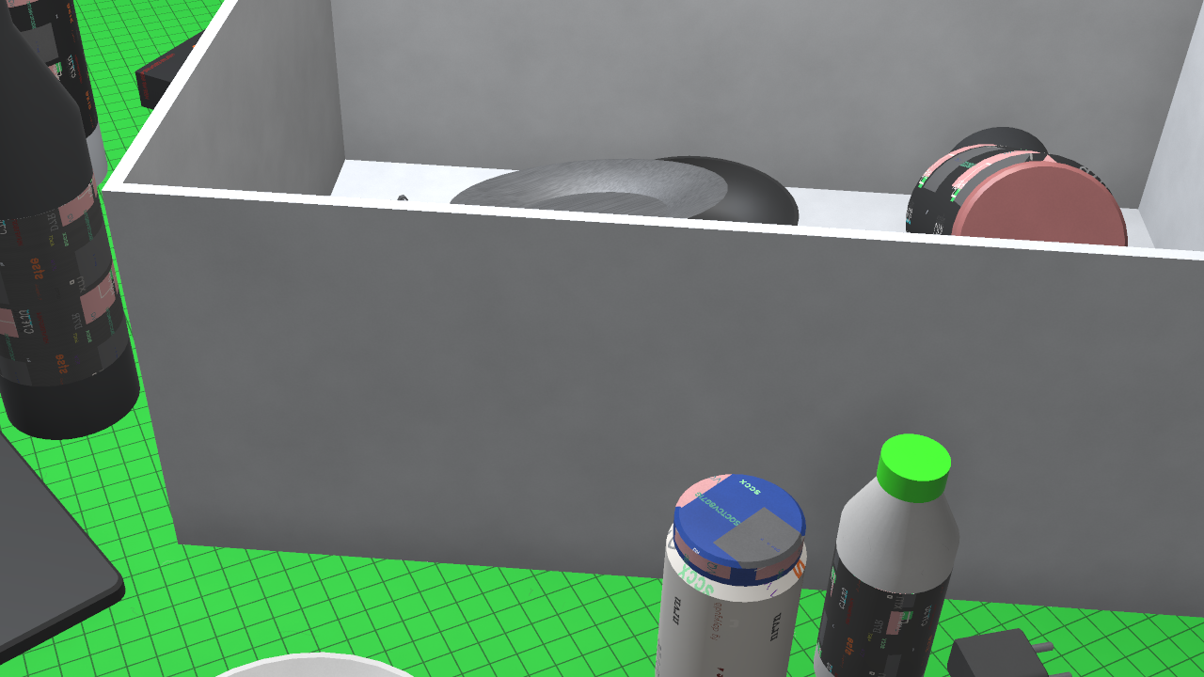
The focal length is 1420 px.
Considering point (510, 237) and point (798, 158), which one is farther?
point (798, 158)

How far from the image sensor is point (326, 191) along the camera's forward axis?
1008mm

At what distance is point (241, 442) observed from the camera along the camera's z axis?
2.309ft

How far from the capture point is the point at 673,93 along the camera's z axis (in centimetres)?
100.8

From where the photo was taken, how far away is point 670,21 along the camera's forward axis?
0.975 meters

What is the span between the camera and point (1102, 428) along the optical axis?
0.662 m

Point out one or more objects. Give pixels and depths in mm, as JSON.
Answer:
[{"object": "jar", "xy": [731, 580], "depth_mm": 601}]

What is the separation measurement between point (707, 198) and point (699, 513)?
0.934 ft

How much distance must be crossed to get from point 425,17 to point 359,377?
0.394m

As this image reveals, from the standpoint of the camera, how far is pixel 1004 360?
641 mm

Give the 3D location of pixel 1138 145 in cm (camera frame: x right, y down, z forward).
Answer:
(38.1, -13.7, 100.9)

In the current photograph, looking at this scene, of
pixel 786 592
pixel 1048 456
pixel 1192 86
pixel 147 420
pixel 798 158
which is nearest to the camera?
pixel 786 592

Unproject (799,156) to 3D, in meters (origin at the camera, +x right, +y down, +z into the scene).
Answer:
(0.143, -0.132, 1.033)

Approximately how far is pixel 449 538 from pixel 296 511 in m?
0.079

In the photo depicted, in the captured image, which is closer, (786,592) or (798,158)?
(786,592)

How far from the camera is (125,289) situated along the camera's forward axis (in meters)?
0.650

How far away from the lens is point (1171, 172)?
978mm

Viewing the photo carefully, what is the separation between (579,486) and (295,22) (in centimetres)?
37.7
